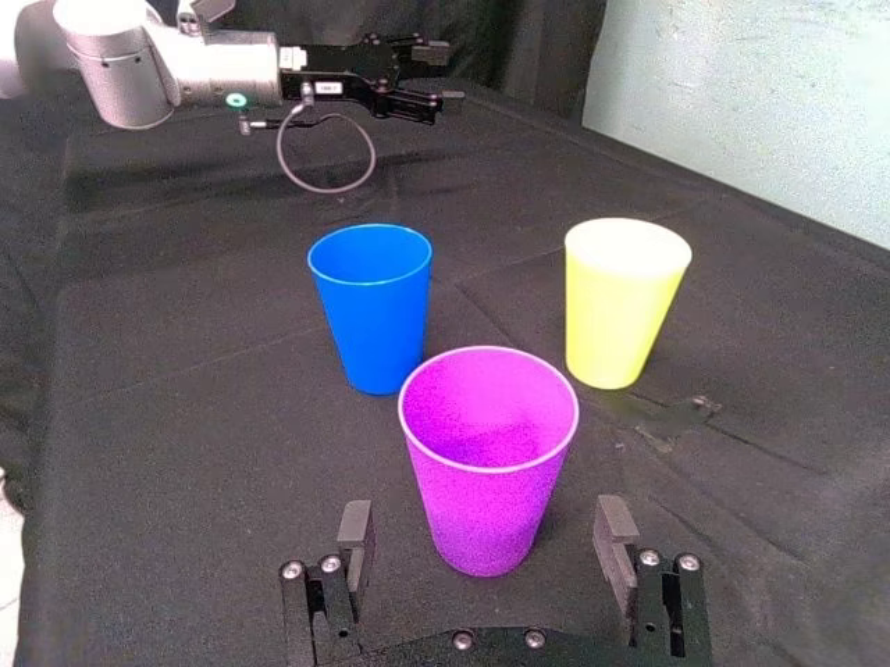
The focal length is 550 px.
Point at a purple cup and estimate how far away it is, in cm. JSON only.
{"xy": [487, 413], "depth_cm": 23.5}
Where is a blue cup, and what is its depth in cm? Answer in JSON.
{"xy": [369, 267], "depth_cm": 31.6}
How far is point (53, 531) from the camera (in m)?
0.24
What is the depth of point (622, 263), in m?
0.31
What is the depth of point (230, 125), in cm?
71.7
